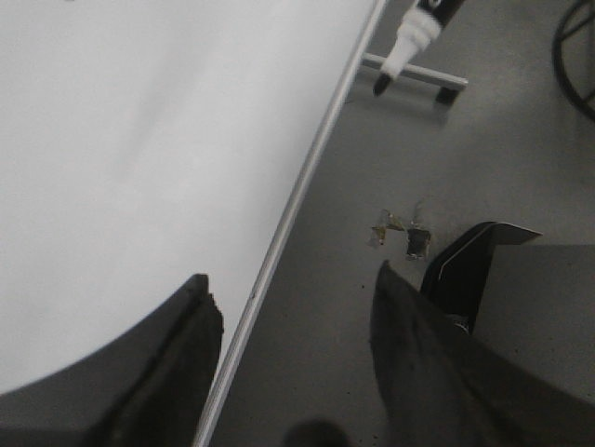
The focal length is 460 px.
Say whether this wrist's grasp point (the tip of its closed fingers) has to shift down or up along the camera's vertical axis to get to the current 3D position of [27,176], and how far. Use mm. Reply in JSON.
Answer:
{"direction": "up", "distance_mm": 49}

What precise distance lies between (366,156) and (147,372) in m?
1.013

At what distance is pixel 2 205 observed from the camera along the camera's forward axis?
0.842 ft

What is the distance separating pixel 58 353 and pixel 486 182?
0.928 m

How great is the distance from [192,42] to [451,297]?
0.698m

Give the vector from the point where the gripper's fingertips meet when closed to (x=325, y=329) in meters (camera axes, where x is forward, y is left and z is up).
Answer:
(0.821, -0.057, -0.221)

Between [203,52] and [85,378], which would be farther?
[203,52]

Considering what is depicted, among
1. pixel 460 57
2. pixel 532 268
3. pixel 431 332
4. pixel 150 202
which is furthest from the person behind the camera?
pixel 460 57

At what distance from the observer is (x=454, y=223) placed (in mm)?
993

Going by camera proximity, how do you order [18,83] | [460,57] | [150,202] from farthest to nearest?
[460,57] > [150,202] > [18,83]

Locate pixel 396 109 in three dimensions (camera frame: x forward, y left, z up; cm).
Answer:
(108.4, -23.2, 22.4)

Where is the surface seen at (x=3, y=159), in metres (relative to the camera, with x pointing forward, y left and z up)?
(0.257, 0.164, 0.025)

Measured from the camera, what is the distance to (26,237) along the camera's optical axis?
0.268 m

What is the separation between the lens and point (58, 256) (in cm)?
28.0

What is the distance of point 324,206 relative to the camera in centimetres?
101.9

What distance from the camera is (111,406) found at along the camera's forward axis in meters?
0.057

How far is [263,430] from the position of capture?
2.915 feet

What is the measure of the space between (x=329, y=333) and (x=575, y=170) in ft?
2.078

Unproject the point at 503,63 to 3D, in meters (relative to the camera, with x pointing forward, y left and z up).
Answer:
(1.079, -0.479, 0.328)

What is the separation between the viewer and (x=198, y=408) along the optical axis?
0.097m

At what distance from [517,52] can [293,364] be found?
34.20 inches

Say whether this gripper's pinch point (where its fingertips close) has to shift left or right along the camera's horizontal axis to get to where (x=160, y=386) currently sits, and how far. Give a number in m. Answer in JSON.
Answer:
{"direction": "left", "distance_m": 0.021}

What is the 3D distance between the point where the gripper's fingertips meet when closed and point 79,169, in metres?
0.220

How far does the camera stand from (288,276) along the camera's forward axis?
97.1 cm

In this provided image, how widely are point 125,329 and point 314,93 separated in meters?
0.255

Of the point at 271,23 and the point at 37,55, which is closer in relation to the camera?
the point at 37,55
